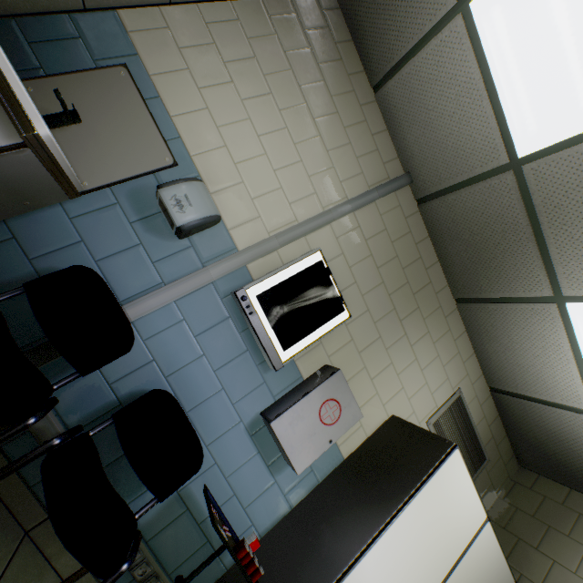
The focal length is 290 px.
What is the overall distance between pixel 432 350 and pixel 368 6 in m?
2.78

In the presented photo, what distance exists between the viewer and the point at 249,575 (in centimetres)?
146

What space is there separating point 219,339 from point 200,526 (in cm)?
112

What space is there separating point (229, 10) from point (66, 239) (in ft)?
6.03

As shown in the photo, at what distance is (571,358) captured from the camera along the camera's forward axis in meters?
2.18

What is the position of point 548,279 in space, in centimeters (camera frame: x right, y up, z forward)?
(182, 9, 207)

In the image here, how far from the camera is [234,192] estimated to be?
1.92 metres

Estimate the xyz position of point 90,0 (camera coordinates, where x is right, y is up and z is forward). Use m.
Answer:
(-1.08, 1.57, 1.57)

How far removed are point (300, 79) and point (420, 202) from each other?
1.41 meters

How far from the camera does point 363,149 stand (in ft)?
7.87

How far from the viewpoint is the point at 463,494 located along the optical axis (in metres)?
1.86

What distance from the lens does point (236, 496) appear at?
1848mm

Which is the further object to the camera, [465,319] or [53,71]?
[465,319]

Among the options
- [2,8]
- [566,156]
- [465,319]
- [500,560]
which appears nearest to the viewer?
[2,8]

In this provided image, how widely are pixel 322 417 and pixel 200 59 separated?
2.44 metres

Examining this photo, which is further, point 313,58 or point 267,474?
point 313,58

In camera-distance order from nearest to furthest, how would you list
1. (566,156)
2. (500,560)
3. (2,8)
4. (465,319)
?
(2,8) < (566,156) < (500,560) < (465,319)

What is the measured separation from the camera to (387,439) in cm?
215

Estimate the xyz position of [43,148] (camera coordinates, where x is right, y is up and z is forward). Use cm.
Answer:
(-91, 52, 107)

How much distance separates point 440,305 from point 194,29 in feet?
9.26

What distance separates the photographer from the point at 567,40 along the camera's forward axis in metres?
1.48

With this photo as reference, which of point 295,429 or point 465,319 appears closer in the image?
point 295,429

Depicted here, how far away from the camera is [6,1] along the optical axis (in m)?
1.40
